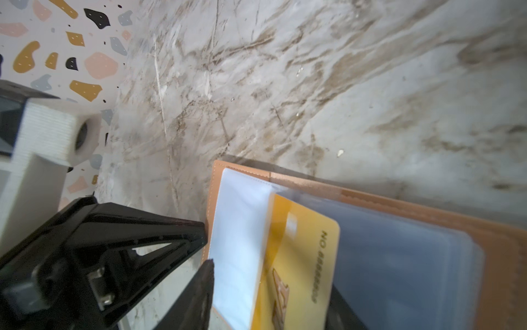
* **the gold credit card offset left or right:** 17 mm to the right
